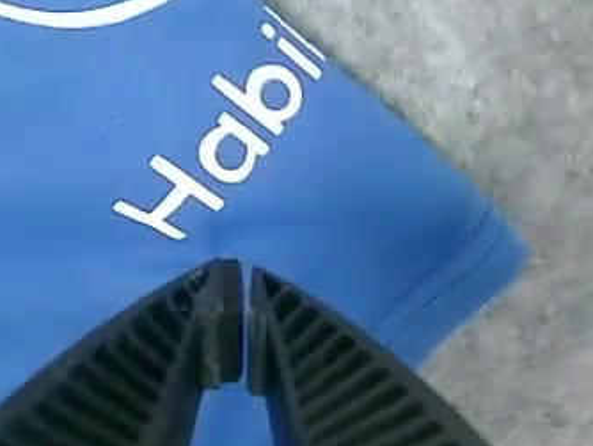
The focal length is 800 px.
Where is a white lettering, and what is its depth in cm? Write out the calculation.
Position in the image: (219, 146)
Edge pixels: (206, 134), (253, 170)
Span in the image = sqrt((253 - 206)^2 + (170 - 134)^2) = 59 px
Actual span: about 1.5 cm
Distance from the camera = focal length * actual span / span in the image = 800 * 1.5 / 59 = 20.3 cm
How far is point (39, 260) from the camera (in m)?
0.192
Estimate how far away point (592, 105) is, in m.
0.219
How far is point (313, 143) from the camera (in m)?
0.201
